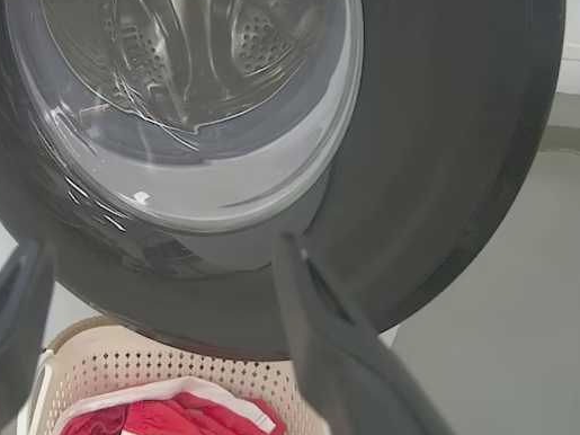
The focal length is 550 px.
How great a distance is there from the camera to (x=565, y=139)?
151.7 centimetres

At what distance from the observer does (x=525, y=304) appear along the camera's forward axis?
1037mm

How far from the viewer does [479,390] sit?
84.3 centimetres

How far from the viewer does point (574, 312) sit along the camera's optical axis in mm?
1058

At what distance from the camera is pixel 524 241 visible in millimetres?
1211

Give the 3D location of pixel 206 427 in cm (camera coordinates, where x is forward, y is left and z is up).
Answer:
(55.8, 8.4, -21.3)

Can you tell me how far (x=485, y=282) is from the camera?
1.060 m

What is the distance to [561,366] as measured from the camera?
0.933 m

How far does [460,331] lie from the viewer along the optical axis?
935 mm

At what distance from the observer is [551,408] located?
0.855m
